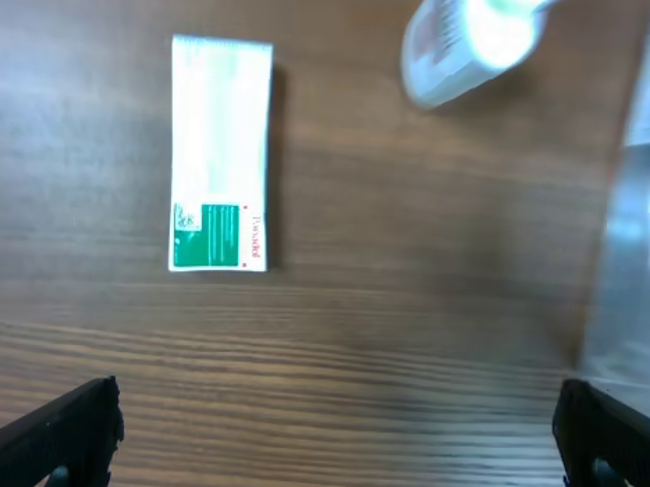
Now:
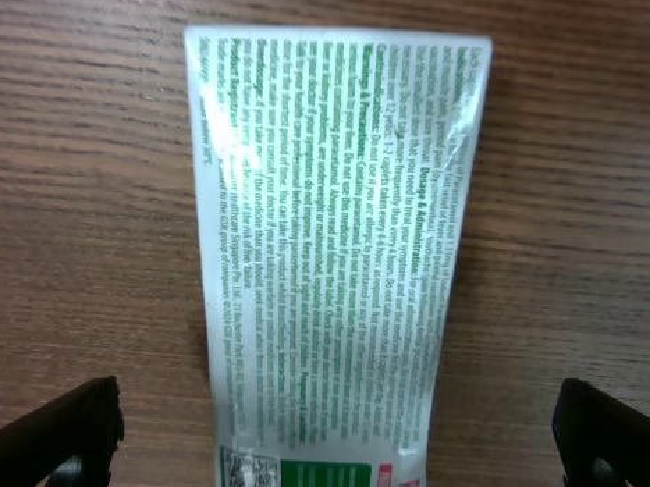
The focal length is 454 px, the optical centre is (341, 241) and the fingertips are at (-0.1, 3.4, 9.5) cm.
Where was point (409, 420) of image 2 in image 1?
[255, 182]
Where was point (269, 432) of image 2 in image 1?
[195, 187]
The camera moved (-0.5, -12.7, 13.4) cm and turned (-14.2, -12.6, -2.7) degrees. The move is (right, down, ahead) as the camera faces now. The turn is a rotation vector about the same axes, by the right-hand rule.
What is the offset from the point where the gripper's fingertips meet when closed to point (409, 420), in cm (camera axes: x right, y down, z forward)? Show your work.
Same point in image 1: (255, 182)
Lens distortion: small
With the camera's turn undone = (255, 182) rotated by (14.2, 12.6, 2.7) degrees = (360, 61)
Parallax in y = 61 − 420 = -359 px
Pixels from centre = 61 − 241 = -180 px
Depth = (focal length × move down − pixels from centre × move ahead) ÷ parallax = (454 × (-12.7) − (-180) × 13.4) ÷ (-359) = (-5765.8 − (-2412)) ÷ (-359) = -3353.8 ÷ (-359) = 9.3 cm
Right of the camera = (x − centre x) × depth ÷ focal length = (409 − 341) × 9.3 ÷ 454 = 1.4 cm
Down from the camera = (y − centre y) × depth ÷ focal length = (420 − 241) × 9.3 ÷ 454 = 3.7 cm
Offset = (right, down, depth) − fingertips = (1.4, 3.7, 9.3) − (-0.1, 3.4, 9.5) = (1.5, 0.3, -0.2) cm
Between the fingers? yes
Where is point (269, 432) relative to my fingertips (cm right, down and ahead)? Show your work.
Same point in image 1: (195, 187)
Lens distortion: small
With the camera's turn undone = (195, 187) rotated by (14.2, 12.6, 2.7) degrees = (300, 67)
Parallax in y = 67 − 432 = -365 px
Pixels from centre = 67 − 241 = -174 px
Depth = (focal length × move down − pixels from centre × move ahead) ÷ parallax = (454 × (-12.7) − (-174) × 13.4) ÷ (-365) = (-5765.8 − (-2331.6)) ÷ (-365) = -3434.2 ÷ (-365) = 9.4 cm
Right of the camera = (x − centre x) × depth ÷ focal length = (269 − 341) × 9.4 ÷ 454 = -1.5 cm
Down from the camera = (y − centre y) × depth ÷ focal length = (432 − 241) × 9.4 ÷ 454 = 4.0 cm
Offset = (right, down, depth) − fingertips = (-1.5, 4.0, 9.4) − (-0.1, 3.4, 9.5) = (-1.4, 0.6, -0.1) cm
Between the fingers? yes
